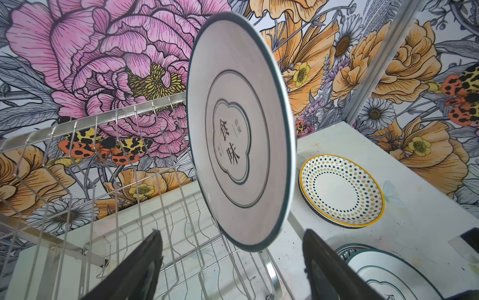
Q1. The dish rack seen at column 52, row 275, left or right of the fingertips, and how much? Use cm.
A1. To line the gripper up with the dish rack seen at column 52, row 275, it needs to move 27.8 cm to the left.

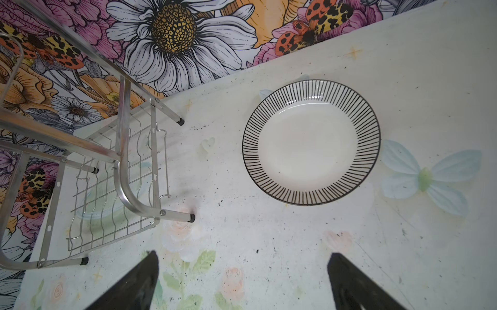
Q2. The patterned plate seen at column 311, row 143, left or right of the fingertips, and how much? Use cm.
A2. To line the gripper up with the patterned plate seen at column 311, row 143, it needs to move 12.2 cm to the right.

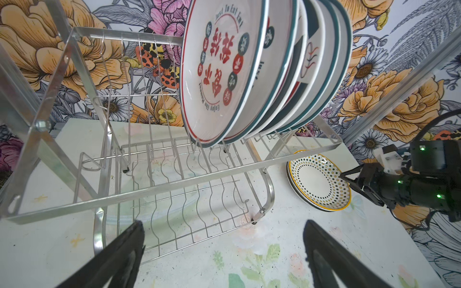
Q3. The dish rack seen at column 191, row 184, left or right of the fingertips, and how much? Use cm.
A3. To line the gripper up with the dish rack seen at column 191, row 184, it needs to move 2.7 cm to the left.

